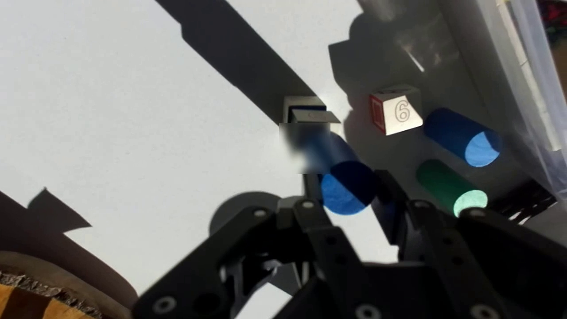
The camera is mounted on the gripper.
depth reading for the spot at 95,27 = 23 cm
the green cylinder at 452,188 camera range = 26 cm
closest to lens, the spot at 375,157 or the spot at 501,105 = The spot at 501,105
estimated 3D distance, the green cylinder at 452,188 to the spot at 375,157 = 7 cm
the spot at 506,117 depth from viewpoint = 26 cm
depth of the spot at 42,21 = 22 cm
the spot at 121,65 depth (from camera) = 24 cm
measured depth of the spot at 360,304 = 7 cm
